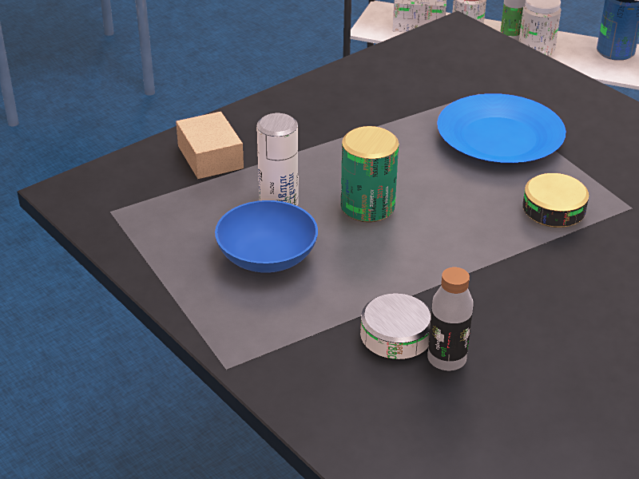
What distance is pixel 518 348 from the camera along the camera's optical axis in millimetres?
1334

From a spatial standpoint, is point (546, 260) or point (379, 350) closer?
point (379, 350)

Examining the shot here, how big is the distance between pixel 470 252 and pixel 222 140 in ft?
1.28

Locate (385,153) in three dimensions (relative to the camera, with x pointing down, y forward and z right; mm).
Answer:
(-110, 1459, 85)

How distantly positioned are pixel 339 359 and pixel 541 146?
1.732 feet

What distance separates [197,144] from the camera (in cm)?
159.1

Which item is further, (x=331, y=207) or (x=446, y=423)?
(x=331, y=207)

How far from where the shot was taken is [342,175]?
150.6 cm

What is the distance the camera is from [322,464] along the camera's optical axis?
3.918 feet

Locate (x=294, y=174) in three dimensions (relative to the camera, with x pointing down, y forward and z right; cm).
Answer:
(-8.6, 150.1, -3.3)

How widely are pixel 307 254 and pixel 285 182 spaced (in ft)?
0.41

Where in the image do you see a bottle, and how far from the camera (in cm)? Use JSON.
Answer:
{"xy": [450, 321], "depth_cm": 125.8}

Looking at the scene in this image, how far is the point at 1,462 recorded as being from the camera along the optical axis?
2.11m

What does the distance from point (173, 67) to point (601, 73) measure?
1319 mm

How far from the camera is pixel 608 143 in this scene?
1680 mm

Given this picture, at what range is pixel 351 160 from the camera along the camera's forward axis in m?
1.47

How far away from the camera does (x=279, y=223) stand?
1495mm

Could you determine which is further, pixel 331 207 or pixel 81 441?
pixel 81 441
